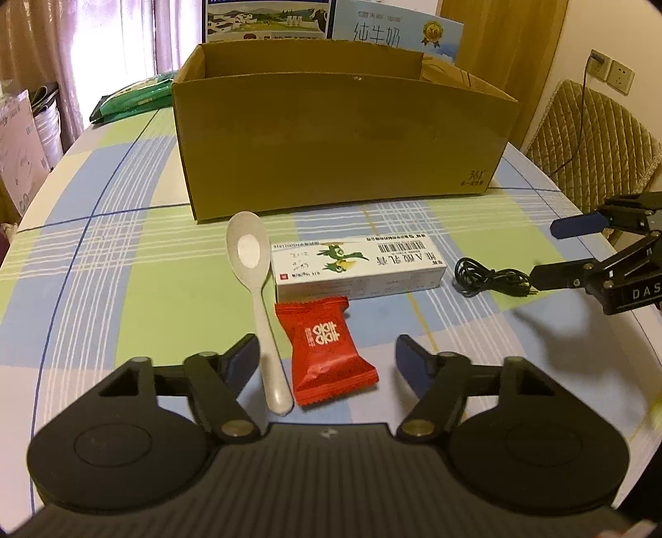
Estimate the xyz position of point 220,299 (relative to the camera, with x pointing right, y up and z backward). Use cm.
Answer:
(-7.7, -2.4, -21.0)

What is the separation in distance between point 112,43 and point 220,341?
150.5 centimetres

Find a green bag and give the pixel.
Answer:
(133, 99)

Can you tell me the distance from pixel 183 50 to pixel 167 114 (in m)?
1.000

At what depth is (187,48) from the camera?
1.021 metres

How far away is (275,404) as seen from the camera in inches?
6.27

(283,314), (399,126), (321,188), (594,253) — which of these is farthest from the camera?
(594,253)

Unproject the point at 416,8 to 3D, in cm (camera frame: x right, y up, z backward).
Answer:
(23.5, 69.4, -59.4)

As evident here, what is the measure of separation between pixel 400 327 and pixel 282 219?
0.143 m

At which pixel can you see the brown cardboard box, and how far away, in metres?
[339,137], 0.237 metres

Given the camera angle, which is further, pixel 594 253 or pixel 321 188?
pixel 594 253

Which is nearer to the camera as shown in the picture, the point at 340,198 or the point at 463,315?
the point at 463,315

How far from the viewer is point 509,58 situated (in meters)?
0.644

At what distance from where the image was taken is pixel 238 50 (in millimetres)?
314

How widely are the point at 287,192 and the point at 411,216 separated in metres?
0.125

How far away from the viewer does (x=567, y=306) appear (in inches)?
9.26

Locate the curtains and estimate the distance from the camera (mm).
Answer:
[104, 54], 848 mm

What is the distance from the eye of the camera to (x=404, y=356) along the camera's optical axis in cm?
12.6

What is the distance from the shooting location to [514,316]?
224mm

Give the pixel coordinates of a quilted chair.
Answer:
[596, 137]

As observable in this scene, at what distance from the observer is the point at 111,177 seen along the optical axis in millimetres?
298
